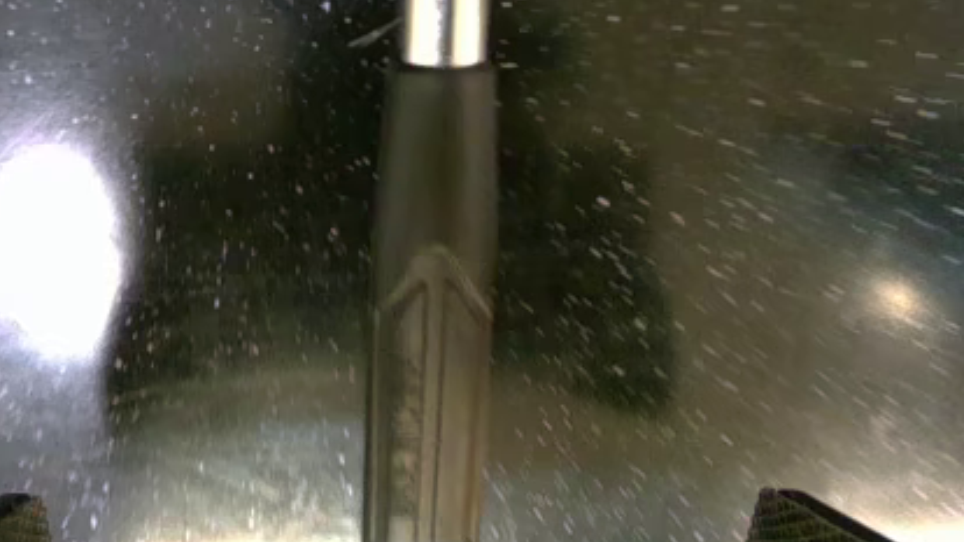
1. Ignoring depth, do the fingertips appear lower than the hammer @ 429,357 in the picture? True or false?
true
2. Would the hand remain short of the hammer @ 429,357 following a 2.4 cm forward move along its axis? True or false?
false
